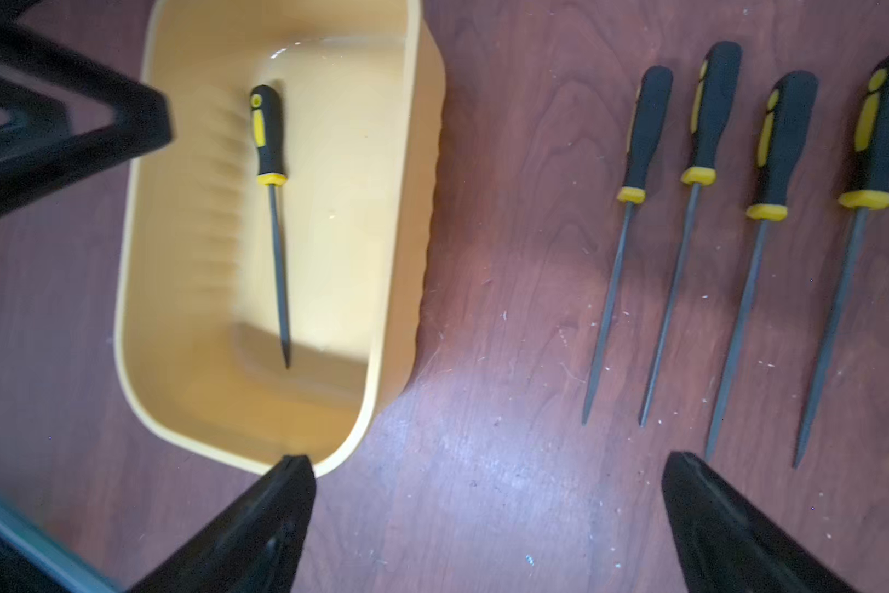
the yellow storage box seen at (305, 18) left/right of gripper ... left
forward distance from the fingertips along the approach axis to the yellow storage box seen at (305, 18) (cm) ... 20.5
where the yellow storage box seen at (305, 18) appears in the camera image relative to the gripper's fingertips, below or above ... above
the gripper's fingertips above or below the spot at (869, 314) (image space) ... below
